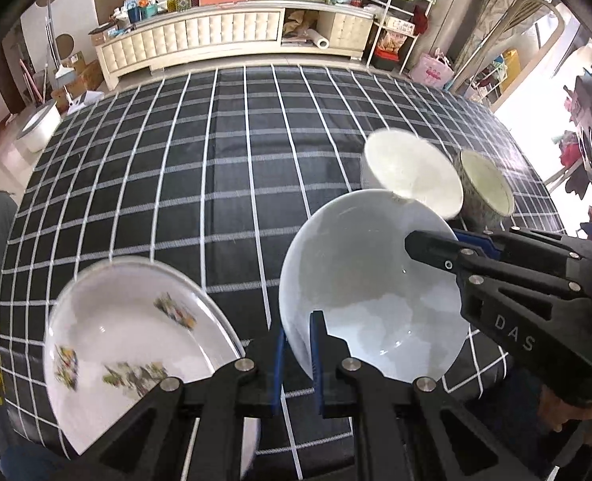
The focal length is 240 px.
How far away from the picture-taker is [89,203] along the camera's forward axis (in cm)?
20.2

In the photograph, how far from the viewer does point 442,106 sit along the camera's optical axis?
1.276 feet

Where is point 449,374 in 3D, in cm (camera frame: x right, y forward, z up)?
(14.6, 17.1, -12.5)

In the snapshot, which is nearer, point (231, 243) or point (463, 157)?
point (231, 243)

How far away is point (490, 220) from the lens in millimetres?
213

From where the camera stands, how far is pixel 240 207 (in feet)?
0.72

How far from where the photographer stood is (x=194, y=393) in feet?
0.21

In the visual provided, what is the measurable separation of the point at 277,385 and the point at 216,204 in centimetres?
18.2

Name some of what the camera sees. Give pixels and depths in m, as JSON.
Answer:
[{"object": "large white bowl", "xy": [373, 289], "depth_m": 0.148}, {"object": "white grid", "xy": [214, 166], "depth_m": 0.238}]

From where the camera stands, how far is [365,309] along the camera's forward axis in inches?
5.73

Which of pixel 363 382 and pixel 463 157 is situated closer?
pixel 363 382

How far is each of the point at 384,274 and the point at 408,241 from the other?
27mm

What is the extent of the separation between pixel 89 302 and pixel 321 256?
17.0 cm

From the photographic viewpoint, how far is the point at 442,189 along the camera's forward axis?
0.22 meters

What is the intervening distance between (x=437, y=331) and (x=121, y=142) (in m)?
0.39

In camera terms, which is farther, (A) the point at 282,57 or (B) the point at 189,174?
(A) the point at 282,57

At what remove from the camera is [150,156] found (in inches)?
9.32

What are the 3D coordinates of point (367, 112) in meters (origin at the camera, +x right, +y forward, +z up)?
(0.106, 0.317, 0.192)
